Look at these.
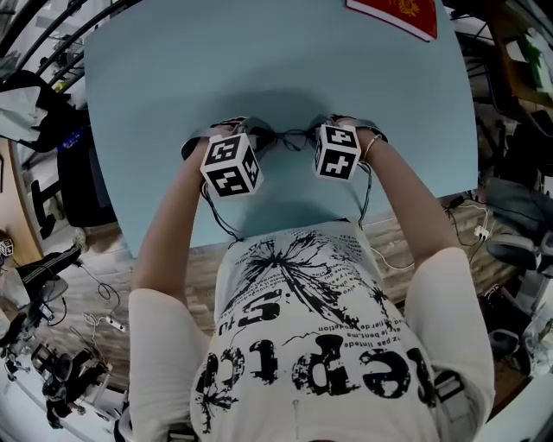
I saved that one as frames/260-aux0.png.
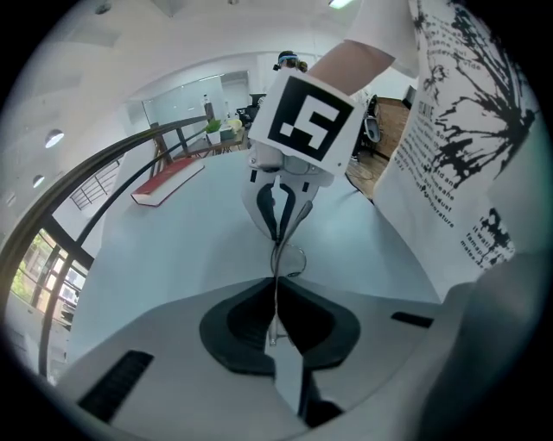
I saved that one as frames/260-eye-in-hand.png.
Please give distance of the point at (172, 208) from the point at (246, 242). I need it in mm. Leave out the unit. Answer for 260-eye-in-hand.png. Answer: 279
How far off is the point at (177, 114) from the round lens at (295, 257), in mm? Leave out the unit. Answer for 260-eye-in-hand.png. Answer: 5686
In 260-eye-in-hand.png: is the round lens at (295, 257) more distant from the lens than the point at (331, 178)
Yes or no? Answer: Yes.
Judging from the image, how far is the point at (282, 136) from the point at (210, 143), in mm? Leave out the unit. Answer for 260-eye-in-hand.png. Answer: 1250
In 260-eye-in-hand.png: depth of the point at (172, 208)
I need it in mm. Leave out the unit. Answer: 327
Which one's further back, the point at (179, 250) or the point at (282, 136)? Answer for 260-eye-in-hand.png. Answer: point at (179, 250)
